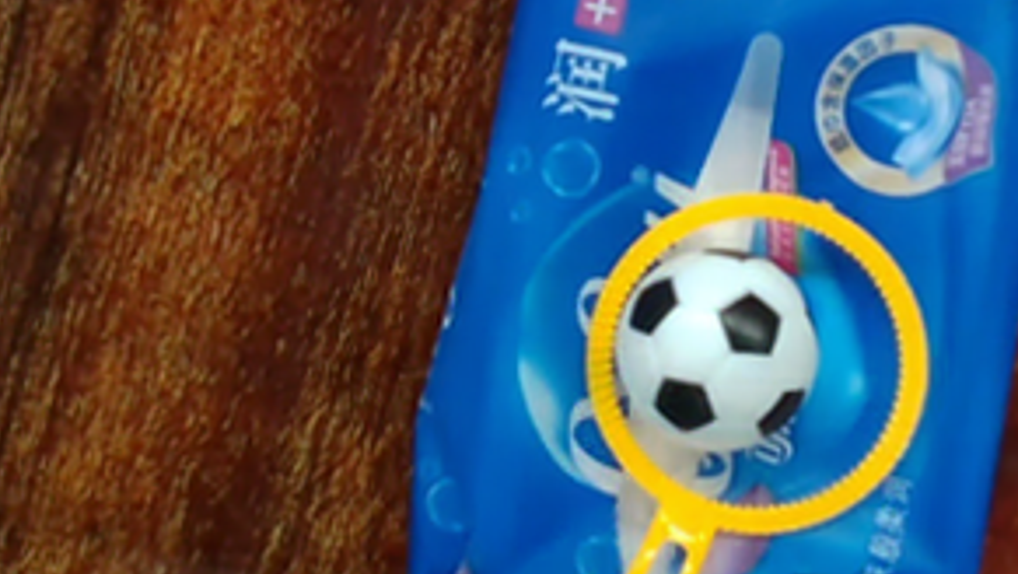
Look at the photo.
(1) If this picture were rotated 90 degrees clockwise, which of the ball or the blue pack would be further left?
Solution: The ball.
(2) For a person standing where the camera is and facing the same way, which hand, right or left, is nearer to the ball?
Solution: Right.
